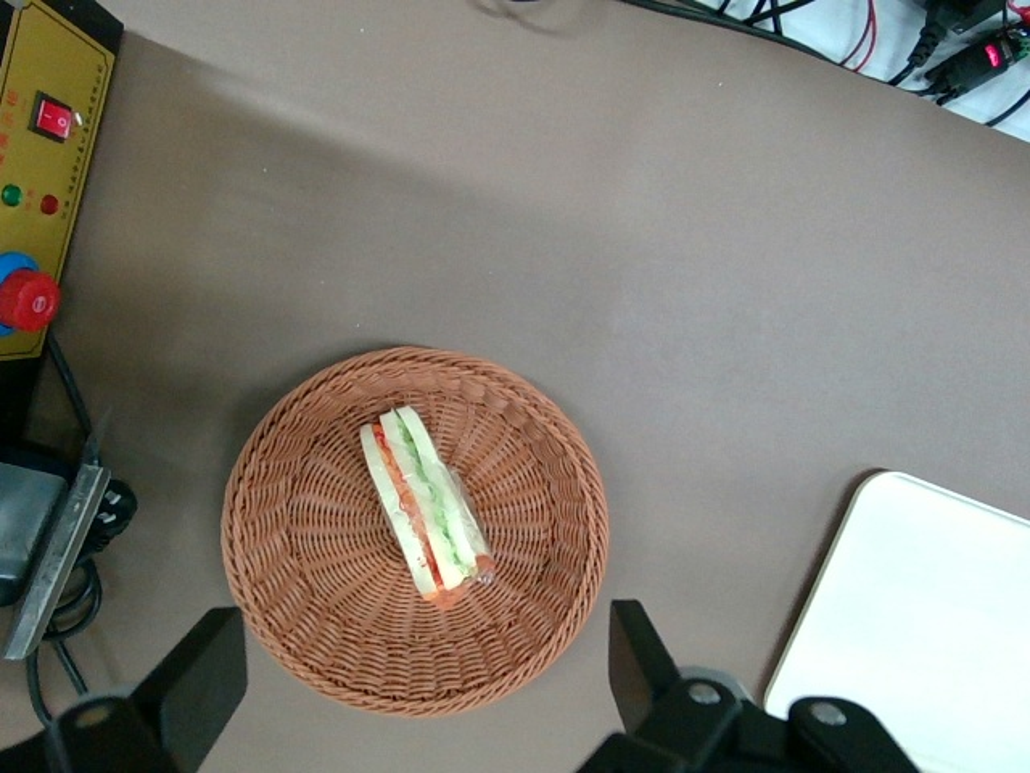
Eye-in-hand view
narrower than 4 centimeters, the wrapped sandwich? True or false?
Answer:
False
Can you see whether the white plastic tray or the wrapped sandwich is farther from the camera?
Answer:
The white plastic tray
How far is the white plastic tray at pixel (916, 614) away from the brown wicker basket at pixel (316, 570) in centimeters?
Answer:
54.6 centimeters
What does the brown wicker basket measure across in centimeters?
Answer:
29.2 centimeters
